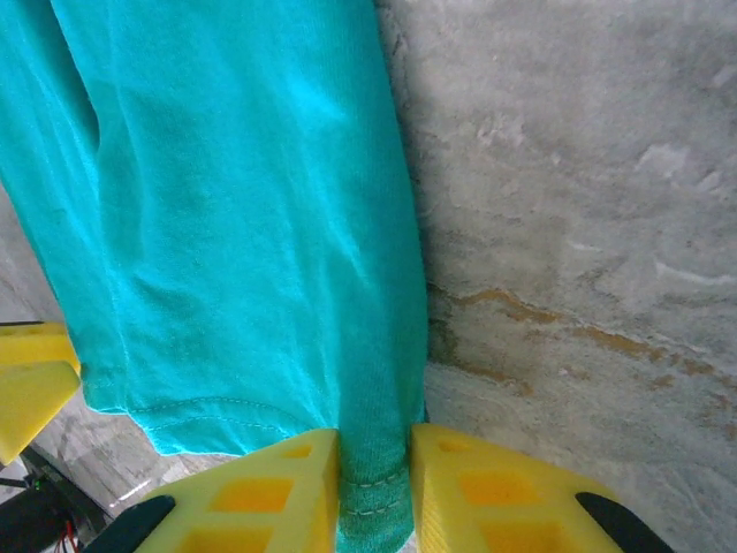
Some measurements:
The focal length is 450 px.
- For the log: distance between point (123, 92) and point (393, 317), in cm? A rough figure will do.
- 9 centimetres
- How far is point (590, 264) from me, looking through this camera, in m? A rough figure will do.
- 0.07 metres
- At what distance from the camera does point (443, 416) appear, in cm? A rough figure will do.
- 10 centimetres
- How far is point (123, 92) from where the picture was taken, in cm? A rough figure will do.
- 12 centimetres
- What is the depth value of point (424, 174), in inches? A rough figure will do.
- 3 inches
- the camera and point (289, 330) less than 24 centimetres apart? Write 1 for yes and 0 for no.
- 1
